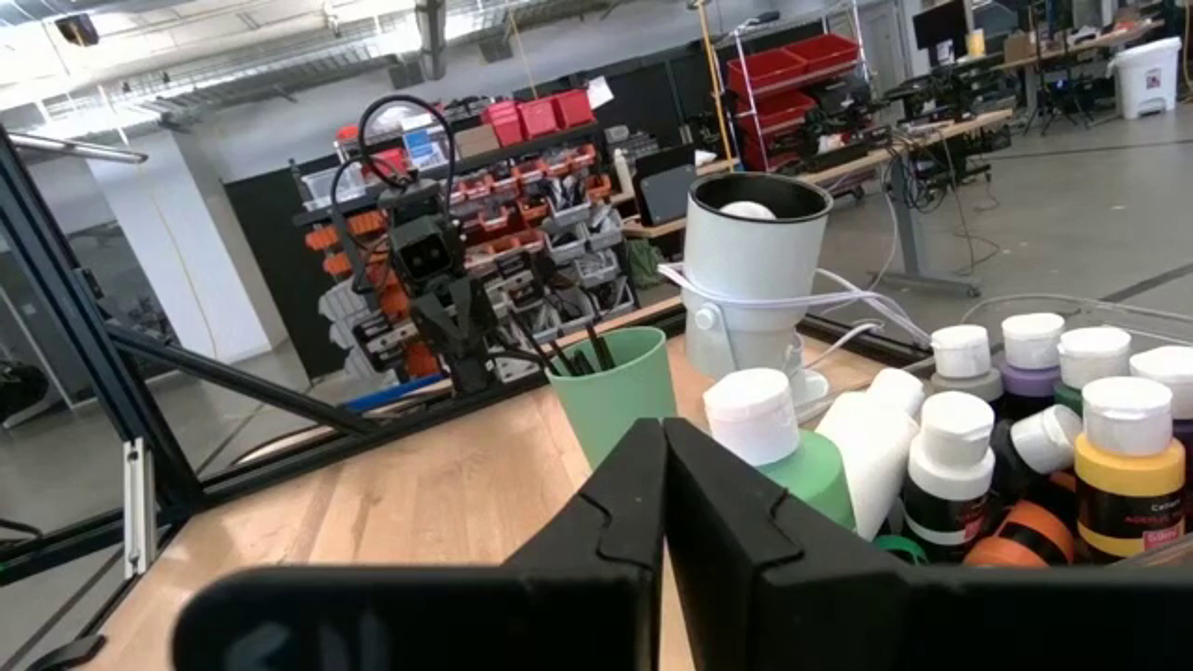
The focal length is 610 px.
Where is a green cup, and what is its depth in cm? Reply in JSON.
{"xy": [623, 394], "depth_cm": 38.9}
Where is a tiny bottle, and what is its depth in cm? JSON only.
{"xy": [951, 465], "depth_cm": 26.7}
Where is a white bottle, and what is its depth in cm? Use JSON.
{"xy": [867, 422], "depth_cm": 30.2}
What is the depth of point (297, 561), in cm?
52.4
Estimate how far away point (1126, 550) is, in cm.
24.8
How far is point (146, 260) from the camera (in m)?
4.379
